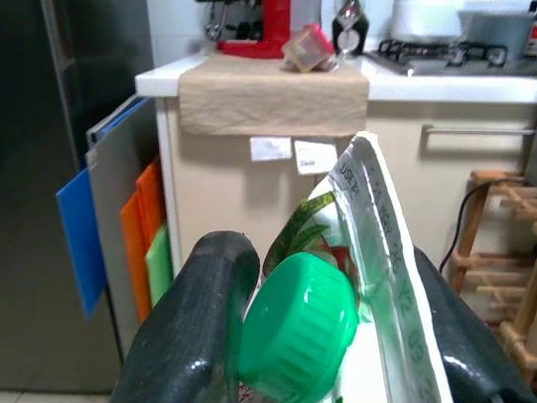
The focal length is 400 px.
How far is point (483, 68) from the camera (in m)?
0.748
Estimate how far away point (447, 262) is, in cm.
85.8
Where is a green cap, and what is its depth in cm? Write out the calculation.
Pixel: (300, 323)
Edge pixels: (267, 396), (332, 265)
Size in pixels = sqrt((332 - 267)^2 + (396 - 265)^2) = 146 px
Real size: about 2.8 cm
Depth = focal length * real size / size in pixels = 400 * 2.8 / 146 = 7.7 cm
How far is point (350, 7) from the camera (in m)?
1.044
